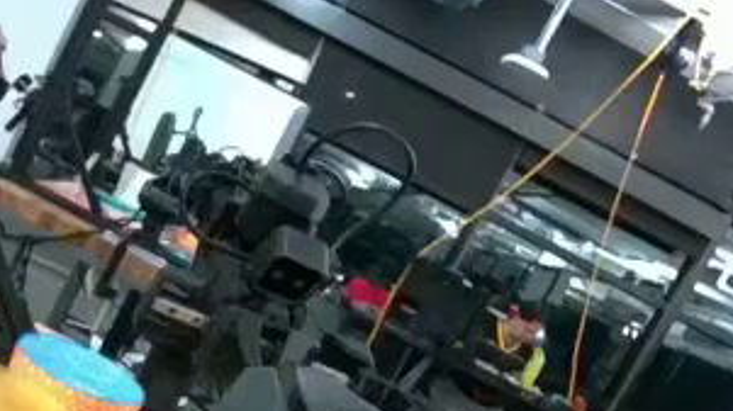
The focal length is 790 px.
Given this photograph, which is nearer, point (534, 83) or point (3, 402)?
point (3, 402)

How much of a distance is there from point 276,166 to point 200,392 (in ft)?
0.84

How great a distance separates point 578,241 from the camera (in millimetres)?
4769

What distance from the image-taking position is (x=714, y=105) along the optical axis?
4850mm

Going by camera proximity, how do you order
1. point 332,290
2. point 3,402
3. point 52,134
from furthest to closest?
point 52,134, point 332,290, point 3,402

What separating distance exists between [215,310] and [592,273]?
4431 millimetres

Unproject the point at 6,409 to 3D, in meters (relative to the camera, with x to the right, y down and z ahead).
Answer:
(-0.267, 0.152, 0.548)

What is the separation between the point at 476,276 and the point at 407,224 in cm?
48.8

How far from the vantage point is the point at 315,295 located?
61.0 cm

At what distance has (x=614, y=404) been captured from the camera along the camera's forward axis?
15.574 feet

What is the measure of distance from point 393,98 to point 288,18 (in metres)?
0.75

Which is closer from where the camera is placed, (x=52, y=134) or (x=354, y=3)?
(x=52, y=134)

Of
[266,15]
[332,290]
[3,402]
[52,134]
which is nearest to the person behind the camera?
[3,402]

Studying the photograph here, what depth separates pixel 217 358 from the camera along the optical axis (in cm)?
56.1

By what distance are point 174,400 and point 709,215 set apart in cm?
458.8

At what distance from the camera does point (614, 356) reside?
477.2cm

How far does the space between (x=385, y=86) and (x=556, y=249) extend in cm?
133.8

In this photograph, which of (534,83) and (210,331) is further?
(534,83)

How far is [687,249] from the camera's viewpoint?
4823 mm

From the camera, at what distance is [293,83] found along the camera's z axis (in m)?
4.59

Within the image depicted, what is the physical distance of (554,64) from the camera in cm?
475.4

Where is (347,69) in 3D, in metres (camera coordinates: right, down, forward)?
(-0.128, -0.764, 4.632)

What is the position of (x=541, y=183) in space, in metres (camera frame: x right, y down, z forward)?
(0.960, -0.112, 4.746)
